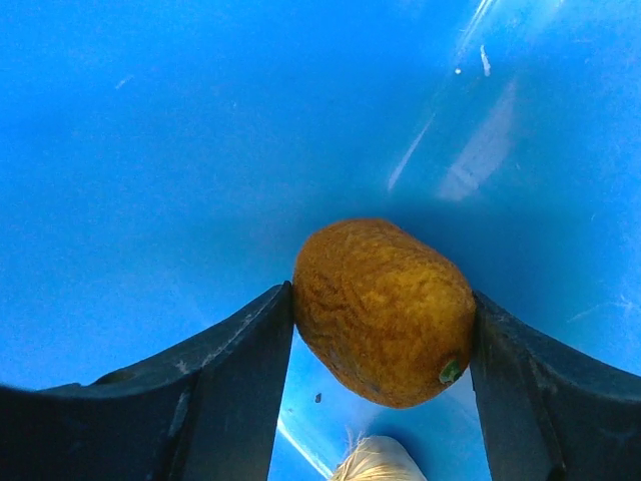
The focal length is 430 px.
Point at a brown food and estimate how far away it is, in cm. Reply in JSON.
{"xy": [385, 303], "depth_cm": 11.7}
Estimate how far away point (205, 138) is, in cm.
19.2
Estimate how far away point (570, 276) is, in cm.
13.6
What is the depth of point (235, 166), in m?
0.189
